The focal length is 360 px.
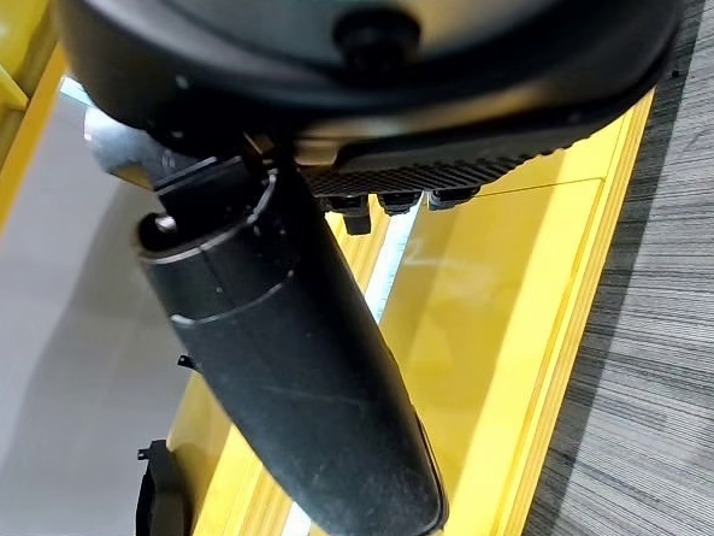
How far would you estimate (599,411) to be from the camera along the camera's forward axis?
1.893 ft

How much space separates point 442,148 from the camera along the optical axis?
2.48 inches

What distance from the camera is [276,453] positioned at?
6.6 cm

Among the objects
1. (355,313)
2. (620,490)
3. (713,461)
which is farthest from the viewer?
(620,490)

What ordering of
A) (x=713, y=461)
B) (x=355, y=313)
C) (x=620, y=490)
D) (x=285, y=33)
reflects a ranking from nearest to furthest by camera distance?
(x=285, y=33) < (x=355, y=313) < (x=713, y=461) < (x=620, y=490)

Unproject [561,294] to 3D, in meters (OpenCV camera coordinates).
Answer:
(0.268, 0.035, 0.474)

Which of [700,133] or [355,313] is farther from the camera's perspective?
[700,133]

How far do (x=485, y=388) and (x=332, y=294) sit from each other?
520 millimetres

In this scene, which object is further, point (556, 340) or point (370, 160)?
point (556, 340)

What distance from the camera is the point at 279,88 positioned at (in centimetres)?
4.9

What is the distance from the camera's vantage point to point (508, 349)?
0.507 metres

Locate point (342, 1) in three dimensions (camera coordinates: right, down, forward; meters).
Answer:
(-0.002, -0.030, 0.043)

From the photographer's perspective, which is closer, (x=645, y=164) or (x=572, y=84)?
(x=572, y=84)

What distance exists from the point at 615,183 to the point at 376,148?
21.66 inches

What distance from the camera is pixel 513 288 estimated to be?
20.98 inches

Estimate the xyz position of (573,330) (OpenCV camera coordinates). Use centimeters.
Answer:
(28.2, 8.2, 47.0)

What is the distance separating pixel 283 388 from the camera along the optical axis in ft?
0.202

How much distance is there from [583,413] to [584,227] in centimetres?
32.9

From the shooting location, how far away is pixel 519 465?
45.0cm

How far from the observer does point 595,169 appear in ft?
1.628

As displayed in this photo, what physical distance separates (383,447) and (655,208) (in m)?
0.730

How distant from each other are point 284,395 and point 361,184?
4.5 centimetres
